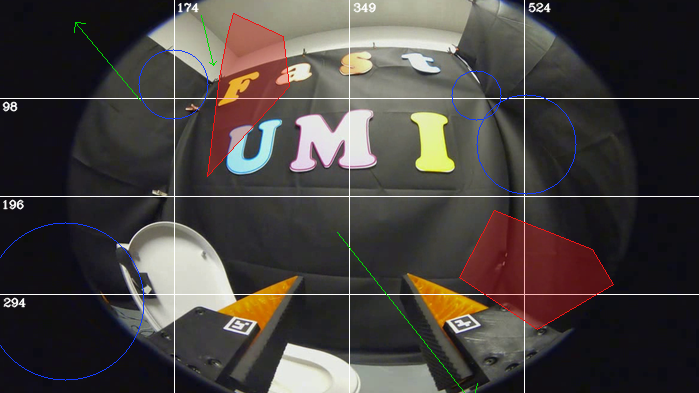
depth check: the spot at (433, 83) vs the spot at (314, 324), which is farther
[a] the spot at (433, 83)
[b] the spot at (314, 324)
[a]
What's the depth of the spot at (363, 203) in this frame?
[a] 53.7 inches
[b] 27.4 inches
[b]
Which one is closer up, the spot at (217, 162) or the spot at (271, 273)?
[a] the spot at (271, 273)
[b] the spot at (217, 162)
[a]
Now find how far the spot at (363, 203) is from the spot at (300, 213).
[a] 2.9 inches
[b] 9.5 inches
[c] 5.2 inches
[b]
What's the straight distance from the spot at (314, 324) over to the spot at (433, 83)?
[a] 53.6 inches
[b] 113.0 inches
[a]
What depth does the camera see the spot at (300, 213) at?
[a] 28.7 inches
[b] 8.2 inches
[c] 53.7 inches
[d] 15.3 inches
[a]
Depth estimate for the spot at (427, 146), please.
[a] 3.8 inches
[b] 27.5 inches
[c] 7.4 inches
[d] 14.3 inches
[b]
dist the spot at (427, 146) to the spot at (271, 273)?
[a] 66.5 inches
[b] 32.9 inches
[b]
